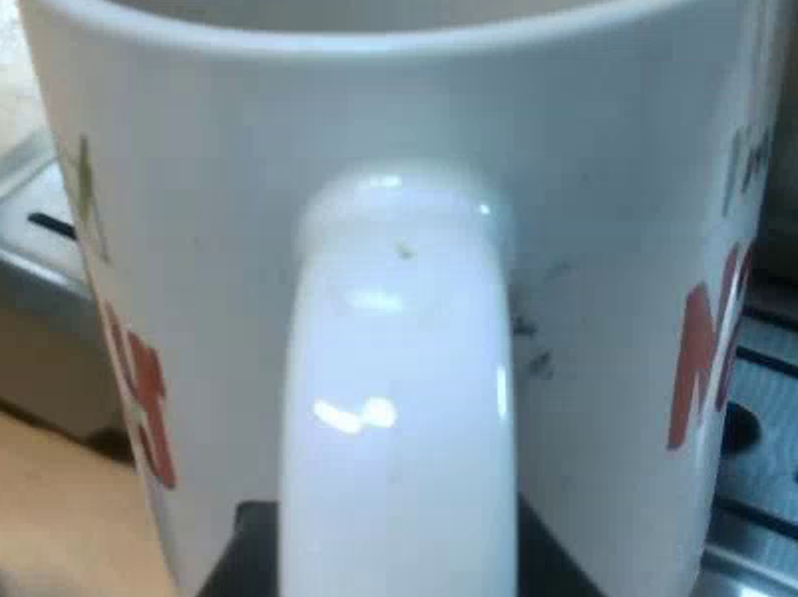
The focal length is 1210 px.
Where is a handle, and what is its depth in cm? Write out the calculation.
Location: (400, 474)
Endpoints: (283, 462), (514, 462)
Size in the image = 514 - 283 = 231 px
Real size ≈ 1.7 cm
Distance from the camera = focal length × real size / size in the image = 1210 × 1.7 / 231 = 8.9 cm
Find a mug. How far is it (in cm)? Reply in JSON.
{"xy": [436, 66], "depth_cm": 10.4}
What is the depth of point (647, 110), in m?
0.11
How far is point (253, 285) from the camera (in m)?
0.12
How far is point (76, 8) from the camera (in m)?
0.11
